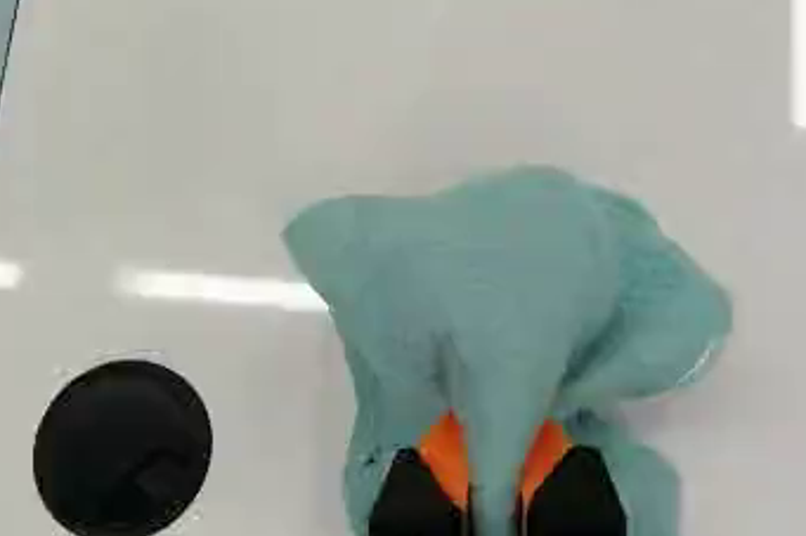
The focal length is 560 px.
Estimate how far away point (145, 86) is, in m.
0.310
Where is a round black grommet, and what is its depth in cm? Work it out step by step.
Position in the image: (124, 435)
Edge pixels: (55, 518), (187, 386)
Apparent size = sqrt((187 - 55)^2 + (518 - 386)^2) = 187 px
True size: about 9.1 cm
Depth = focal length * true size / apparent size = 560 * 9.1 / 187 = 27.3 cm
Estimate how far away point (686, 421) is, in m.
0.279
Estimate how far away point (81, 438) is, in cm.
28.1
